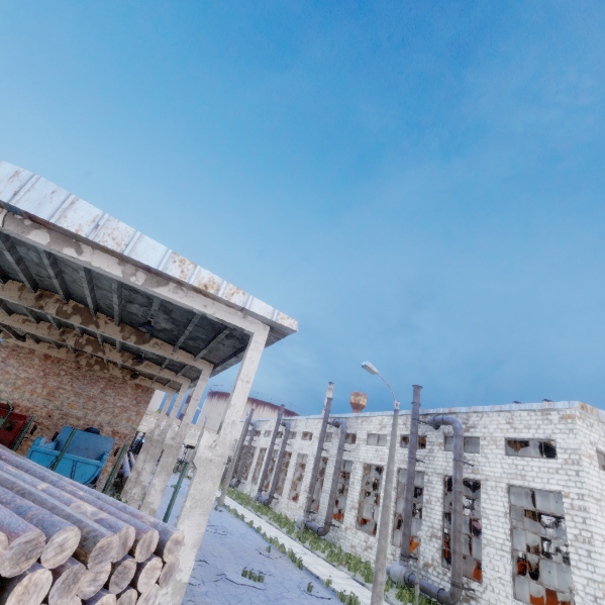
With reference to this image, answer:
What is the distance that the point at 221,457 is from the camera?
7.73 m

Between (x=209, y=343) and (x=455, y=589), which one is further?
(x=455, y=589)

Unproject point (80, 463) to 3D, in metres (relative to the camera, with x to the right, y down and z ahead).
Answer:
(-9.51, 6.89, 14.08)

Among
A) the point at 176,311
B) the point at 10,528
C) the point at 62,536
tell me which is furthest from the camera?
the point at 176,311

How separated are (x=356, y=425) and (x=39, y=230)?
31.5 meters

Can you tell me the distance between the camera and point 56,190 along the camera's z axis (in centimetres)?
752

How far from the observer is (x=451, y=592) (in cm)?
1774

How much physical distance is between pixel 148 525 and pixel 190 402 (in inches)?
411

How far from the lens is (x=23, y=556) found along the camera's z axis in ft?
9.12

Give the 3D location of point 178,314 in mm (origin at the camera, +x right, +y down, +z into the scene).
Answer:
(-4247, 418, 11129)

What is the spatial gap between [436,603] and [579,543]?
28.0 feet

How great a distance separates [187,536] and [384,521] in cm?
1060

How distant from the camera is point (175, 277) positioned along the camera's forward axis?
8.17m

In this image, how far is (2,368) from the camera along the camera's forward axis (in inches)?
876

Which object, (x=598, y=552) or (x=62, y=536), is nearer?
(x=62, y=536)

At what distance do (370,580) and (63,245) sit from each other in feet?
78.2

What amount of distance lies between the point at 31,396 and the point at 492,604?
99.8ft

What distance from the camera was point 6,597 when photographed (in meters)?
2.66

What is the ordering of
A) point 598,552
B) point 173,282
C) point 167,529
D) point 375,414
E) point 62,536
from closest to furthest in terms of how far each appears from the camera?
point 62,536
point 167,529
point 173,282
point 598,552
point 375,414

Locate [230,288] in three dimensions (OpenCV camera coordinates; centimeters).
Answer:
(-193, -38, 876)

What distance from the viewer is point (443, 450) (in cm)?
2319

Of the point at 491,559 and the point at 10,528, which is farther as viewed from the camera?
the point at 491,559

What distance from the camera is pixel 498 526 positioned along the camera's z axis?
18.2 metres
